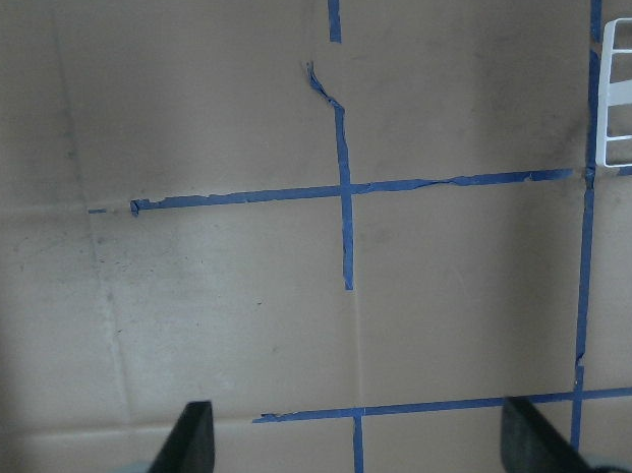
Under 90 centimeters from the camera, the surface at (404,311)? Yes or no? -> yes
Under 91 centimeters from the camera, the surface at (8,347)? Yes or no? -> yes
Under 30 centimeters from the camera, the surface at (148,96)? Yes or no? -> no
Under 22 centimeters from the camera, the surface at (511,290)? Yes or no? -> no
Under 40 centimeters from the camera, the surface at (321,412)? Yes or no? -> no
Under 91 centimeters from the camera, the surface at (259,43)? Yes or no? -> yes
